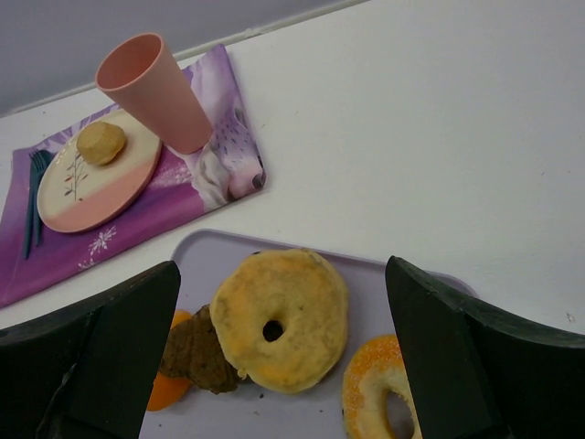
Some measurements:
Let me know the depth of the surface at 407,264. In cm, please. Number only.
12.9
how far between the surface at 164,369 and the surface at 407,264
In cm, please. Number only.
22.1
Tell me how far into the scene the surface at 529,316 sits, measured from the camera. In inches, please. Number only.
10.5
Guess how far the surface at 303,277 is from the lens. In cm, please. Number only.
28.1
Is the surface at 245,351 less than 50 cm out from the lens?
yes
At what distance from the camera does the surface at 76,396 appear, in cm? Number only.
8.3
